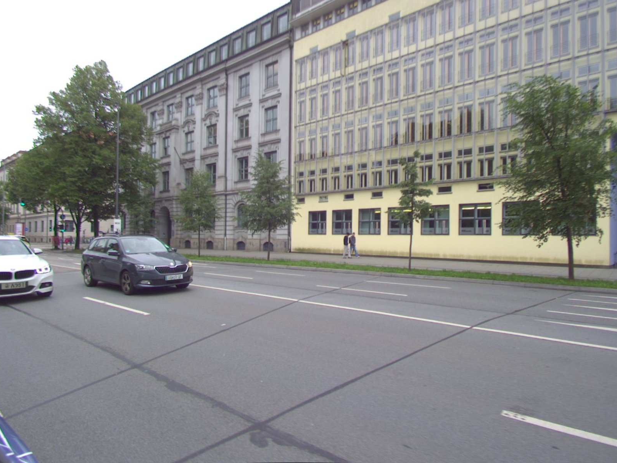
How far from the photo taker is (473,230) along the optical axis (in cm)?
2399

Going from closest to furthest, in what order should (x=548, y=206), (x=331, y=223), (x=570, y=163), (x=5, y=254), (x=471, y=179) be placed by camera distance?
(x=5, y=254), (x=570, y=163), (x=548, y=206), (x=471, y=179), (x=331, y=223)

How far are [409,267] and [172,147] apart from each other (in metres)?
36.6

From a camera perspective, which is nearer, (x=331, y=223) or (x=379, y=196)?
(x=379, y=196)

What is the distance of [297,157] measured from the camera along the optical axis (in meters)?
33.6

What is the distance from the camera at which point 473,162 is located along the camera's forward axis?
23794 millimetres

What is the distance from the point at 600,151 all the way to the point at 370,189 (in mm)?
17176

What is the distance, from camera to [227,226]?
3982 centimetres

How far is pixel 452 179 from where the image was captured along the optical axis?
24.9 m

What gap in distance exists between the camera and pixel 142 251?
10.3 meters

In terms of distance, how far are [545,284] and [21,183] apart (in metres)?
50.1

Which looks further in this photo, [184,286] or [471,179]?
[471,179]

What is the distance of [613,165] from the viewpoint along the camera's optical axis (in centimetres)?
1385

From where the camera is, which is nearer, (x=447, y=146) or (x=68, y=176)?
(x=447, y=146)

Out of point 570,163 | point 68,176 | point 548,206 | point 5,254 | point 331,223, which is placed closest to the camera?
point 5,254

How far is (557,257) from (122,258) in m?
21.5

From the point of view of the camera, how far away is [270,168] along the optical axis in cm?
2402

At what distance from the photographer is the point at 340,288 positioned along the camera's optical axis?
33.2ft

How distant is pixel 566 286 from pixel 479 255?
11.5m

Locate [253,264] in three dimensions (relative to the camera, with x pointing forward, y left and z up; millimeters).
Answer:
(20486, 2918, -1739)

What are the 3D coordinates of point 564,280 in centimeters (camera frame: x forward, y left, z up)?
(1278, -834, -156)

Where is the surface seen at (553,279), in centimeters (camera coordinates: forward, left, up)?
(1302, -816, -156)

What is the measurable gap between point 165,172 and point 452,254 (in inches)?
1484
